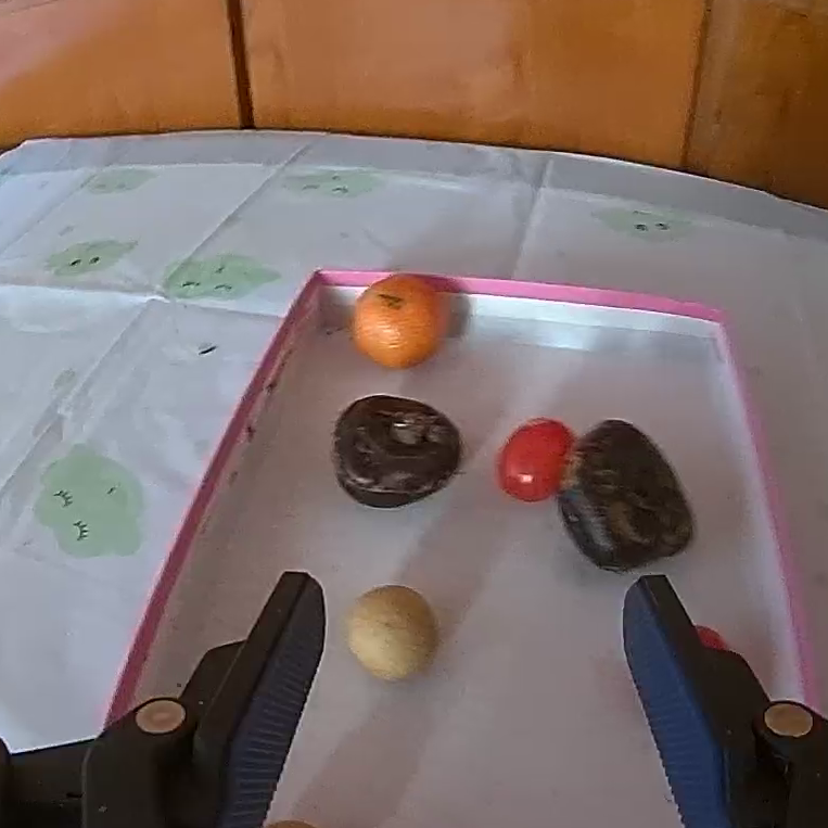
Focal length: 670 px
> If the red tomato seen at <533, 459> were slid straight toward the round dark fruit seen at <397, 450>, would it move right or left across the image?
left
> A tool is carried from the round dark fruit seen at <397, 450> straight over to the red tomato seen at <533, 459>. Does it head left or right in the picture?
right
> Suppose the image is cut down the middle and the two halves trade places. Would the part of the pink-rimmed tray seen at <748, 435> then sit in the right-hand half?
no
